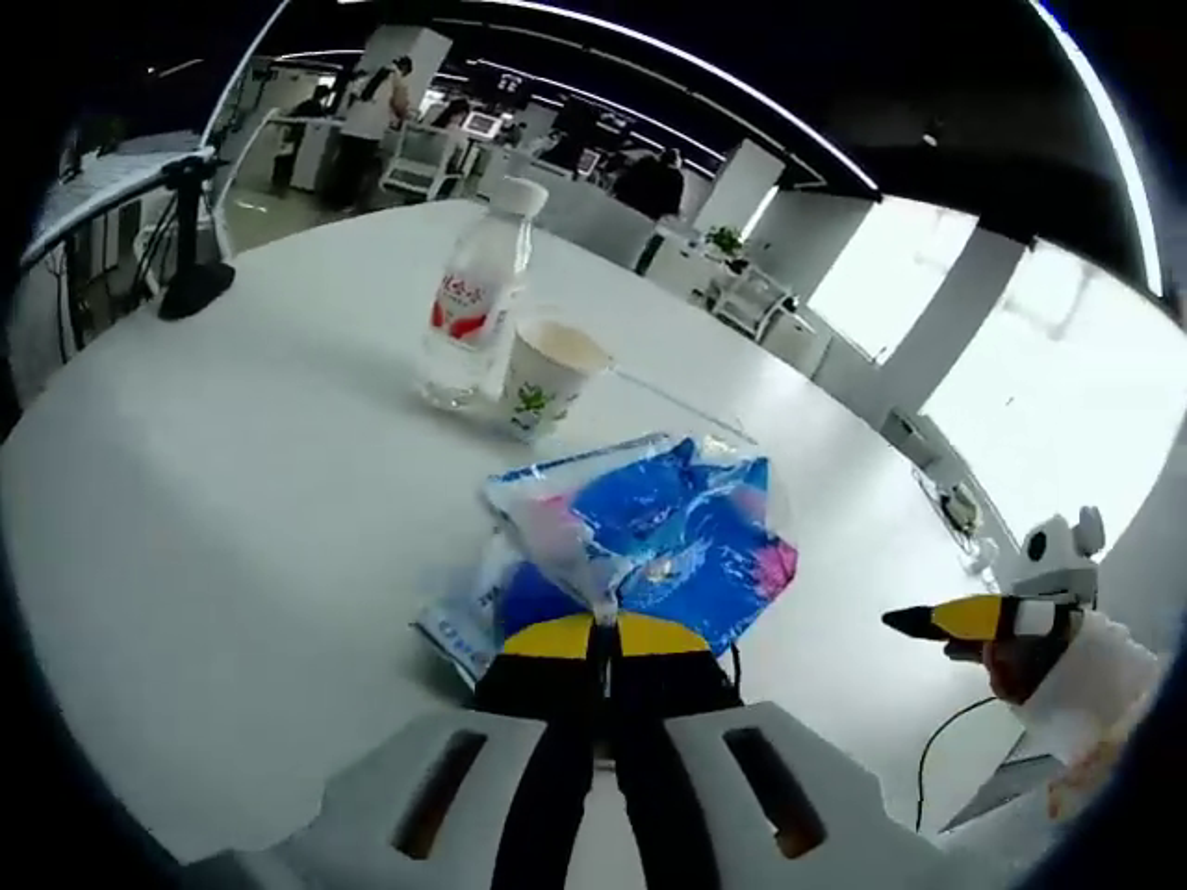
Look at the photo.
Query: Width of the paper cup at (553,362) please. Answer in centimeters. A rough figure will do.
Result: 6 cm or so.
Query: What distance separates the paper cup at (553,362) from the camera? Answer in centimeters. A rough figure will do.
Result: Around 25 cm.
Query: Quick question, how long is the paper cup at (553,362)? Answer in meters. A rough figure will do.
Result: Approximately 0.09 m.
